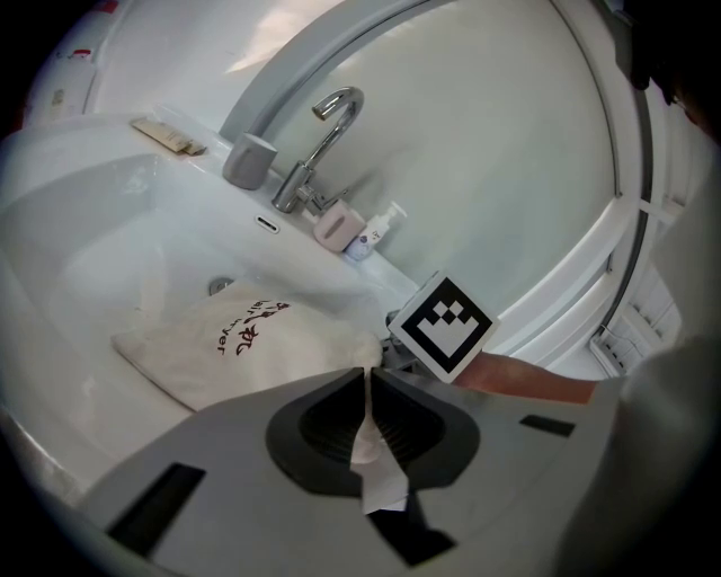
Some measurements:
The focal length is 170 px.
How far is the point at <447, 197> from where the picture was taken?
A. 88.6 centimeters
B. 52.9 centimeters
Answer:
B
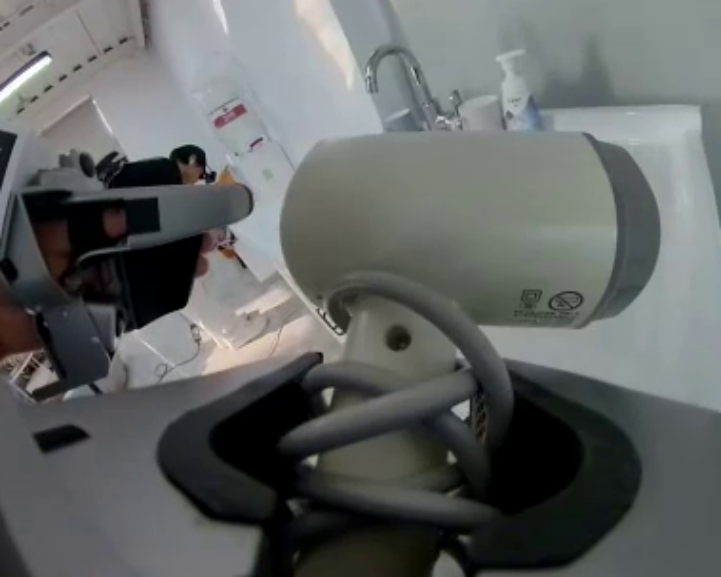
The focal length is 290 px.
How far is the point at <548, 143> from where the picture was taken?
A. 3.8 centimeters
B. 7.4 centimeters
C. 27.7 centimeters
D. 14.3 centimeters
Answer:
B
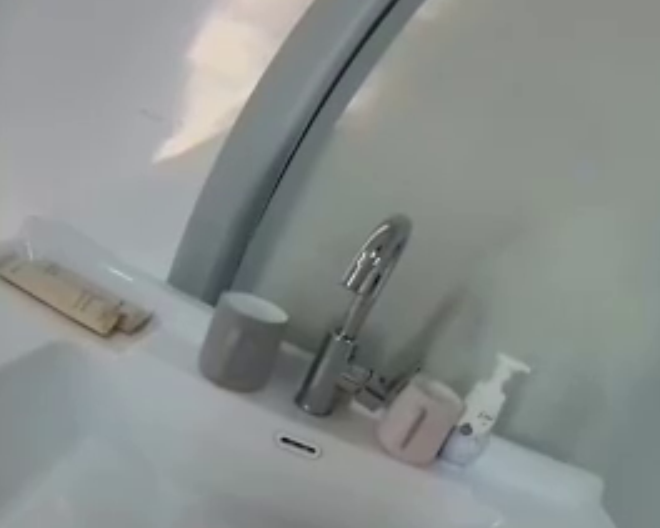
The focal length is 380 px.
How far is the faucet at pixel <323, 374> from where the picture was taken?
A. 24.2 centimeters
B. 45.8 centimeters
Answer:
B
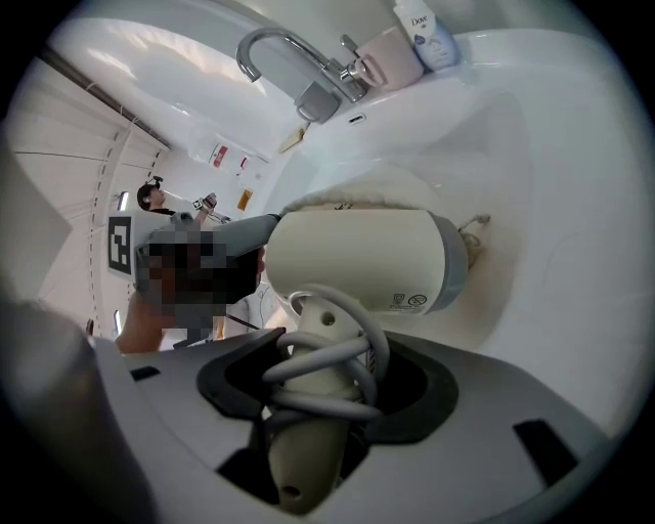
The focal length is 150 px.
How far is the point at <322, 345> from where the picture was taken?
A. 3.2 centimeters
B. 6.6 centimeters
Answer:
B
